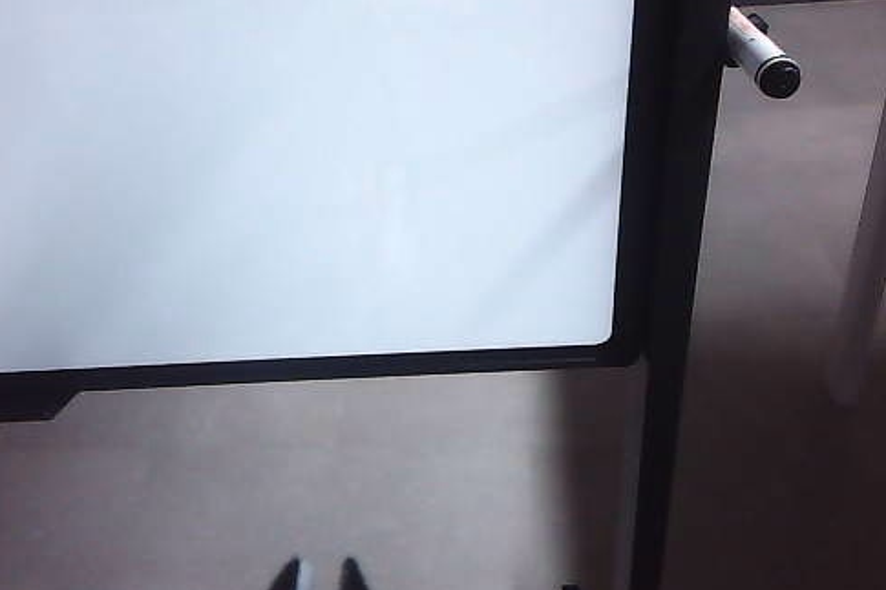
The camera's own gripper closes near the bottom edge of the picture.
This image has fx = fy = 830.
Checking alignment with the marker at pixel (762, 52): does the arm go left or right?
right

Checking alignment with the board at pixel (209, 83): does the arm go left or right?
left

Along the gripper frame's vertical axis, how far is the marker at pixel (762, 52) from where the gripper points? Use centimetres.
3.1 cm down

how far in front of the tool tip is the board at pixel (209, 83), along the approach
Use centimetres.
approx. 30.7 cm

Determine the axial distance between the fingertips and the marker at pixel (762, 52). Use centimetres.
approx. 28.0 cm

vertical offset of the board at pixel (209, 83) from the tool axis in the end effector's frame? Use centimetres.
5.6 cm down

